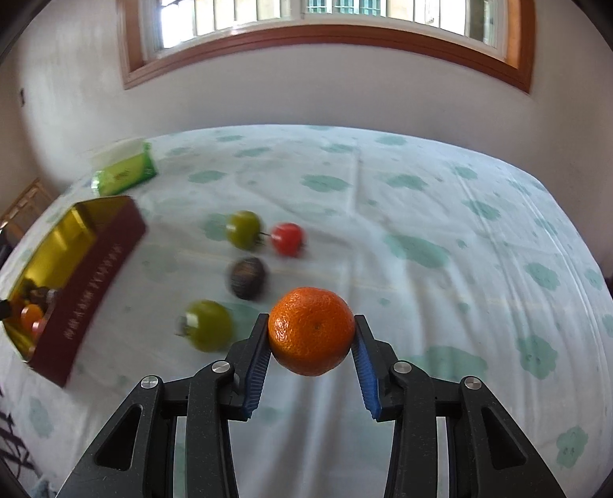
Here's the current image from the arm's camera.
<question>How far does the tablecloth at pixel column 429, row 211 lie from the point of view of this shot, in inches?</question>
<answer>That's 10.7 in.</answer>
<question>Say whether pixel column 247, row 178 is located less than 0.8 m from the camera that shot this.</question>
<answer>yes</answer>
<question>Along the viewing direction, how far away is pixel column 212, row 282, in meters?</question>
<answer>It's roughly 0.206 m from the lens.</answer>
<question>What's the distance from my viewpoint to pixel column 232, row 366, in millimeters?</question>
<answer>About 74 mm.</answer>
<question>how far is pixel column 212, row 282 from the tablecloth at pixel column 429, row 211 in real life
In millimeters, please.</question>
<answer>Approximately 257 mm.</answer>
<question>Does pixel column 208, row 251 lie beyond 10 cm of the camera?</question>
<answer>yes</answer>
